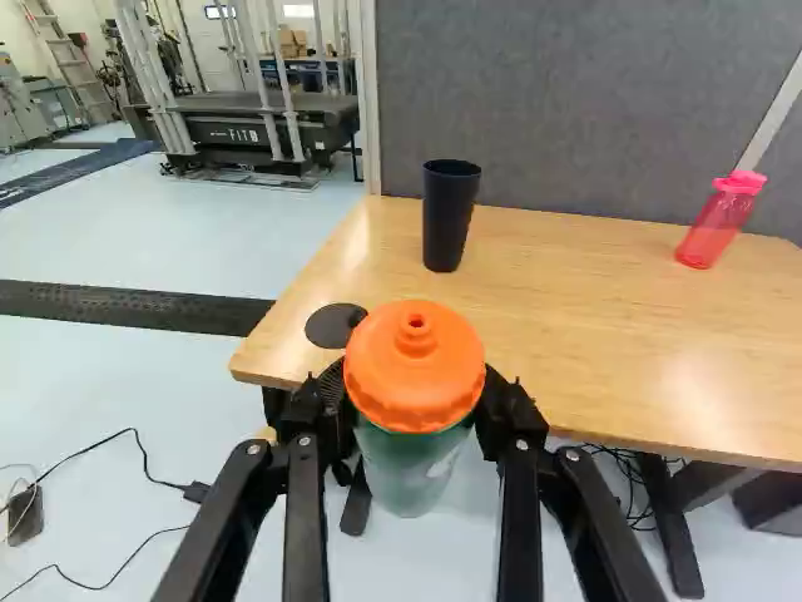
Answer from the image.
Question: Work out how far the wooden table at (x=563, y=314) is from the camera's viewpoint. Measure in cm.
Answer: 46.6 cm.

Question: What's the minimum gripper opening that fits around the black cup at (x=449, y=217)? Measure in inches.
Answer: 3.0 in.

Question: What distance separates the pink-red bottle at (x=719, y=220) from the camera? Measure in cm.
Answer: 51.5 cm.

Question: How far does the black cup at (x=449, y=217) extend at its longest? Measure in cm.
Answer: 18.1 cm.

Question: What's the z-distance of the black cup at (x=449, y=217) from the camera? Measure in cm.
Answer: 46.5 cm.

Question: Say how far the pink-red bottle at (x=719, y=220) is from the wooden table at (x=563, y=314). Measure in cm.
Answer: 35.6 cm.

